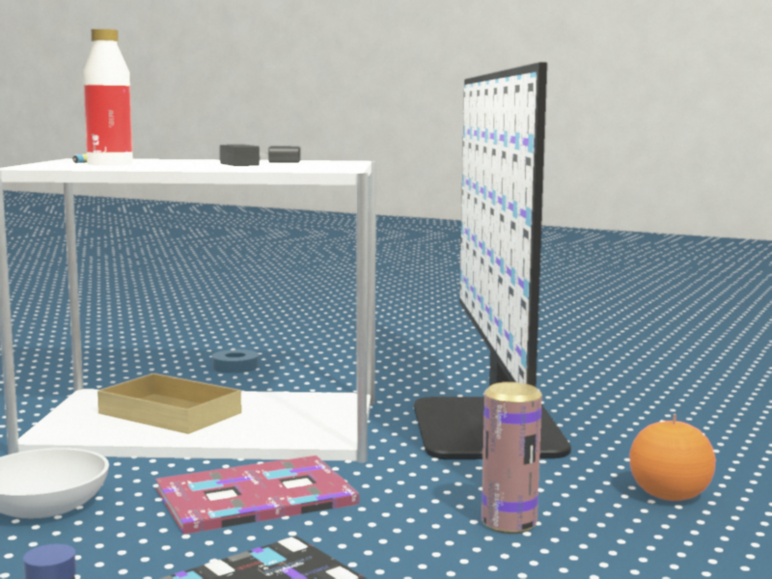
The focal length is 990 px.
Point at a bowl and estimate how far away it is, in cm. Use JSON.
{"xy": [46, 478], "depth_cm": 102.3}
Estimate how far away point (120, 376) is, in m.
1.456
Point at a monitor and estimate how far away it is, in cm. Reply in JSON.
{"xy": [498, 253], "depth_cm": 111.4}
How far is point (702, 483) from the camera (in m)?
0.980
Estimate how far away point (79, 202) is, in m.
4.120
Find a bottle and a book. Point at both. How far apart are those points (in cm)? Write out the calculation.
Bottle: at (107, 102), depth: about 112.9 cm
Book: at (254, 493), depth: about 98.9 cm
Offset across the image: about 45.7 cm
Depth offset = 112.9 - 98.9 = 14.0 cm
Straight-line distance = sqrt(offset across the image^2 + depth offset^2) = sqrt(45.7^2 + 14.0^2) = 47.8 cm
